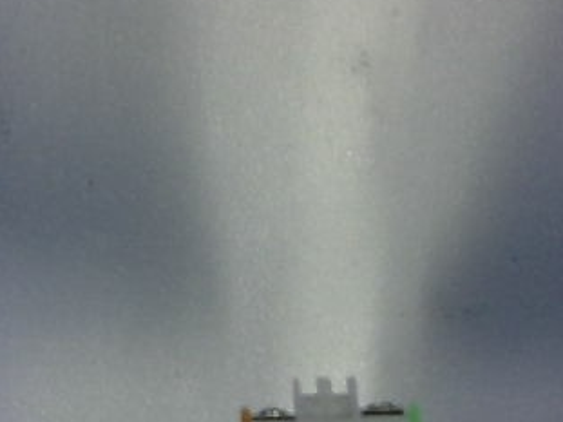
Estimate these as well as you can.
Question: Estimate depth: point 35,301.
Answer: 22.4 cm or so.

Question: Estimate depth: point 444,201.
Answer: 22.0 cm or so.

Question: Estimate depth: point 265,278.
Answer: 22.4 cm or so.

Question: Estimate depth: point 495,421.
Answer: 23.9 cm or so.

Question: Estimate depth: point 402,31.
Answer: 20.7 cm or so.

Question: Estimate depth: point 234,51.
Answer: 20.7 cm or so.

